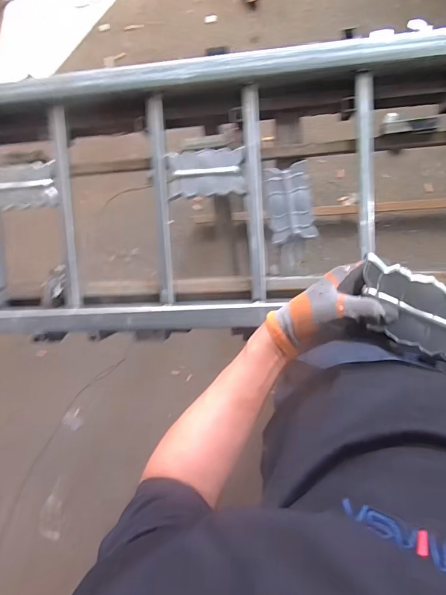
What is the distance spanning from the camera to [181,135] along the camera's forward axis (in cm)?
71.7

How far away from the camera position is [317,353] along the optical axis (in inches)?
22.79

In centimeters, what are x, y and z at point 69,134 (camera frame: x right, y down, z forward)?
(-28.1, -30.1, 68.3)

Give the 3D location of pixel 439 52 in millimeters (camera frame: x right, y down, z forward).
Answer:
(332, -375, 533)

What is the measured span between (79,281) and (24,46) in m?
1.58

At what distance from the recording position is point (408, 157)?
1.38m

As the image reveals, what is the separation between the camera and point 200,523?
24.4 cm

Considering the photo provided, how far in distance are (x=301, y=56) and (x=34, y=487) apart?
2.22 metres

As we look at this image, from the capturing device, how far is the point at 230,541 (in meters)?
0.22

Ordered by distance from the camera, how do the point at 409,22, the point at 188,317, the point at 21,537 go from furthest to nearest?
the point at 21,537 → the point at 409,22 → the point at 188,317

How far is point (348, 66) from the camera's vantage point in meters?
0.56

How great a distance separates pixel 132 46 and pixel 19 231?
1.18 meters

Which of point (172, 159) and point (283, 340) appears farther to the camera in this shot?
point (172, 159)

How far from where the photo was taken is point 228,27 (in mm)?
1418

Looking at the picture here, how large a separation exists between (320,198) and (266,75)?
37.21 inches

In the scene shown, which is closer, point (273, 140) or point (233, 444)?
point (233, 444)

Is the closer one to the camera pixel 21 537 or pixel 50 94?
pixel 50 94

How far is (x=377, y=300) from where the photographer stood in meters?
0.40

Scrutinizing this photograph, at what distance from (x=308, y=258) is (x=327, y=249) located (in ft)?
0.26

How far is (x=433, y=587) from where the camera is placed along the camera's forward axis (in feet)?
0.59

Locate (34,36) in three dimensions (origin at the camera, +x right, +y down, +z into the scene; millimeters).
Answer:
(-844, -1177, 1642)

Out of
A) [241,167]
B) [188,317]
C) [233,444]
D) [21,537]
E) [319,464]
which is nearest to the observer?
[319,464]

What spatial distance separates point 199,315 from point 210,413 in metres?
0.30
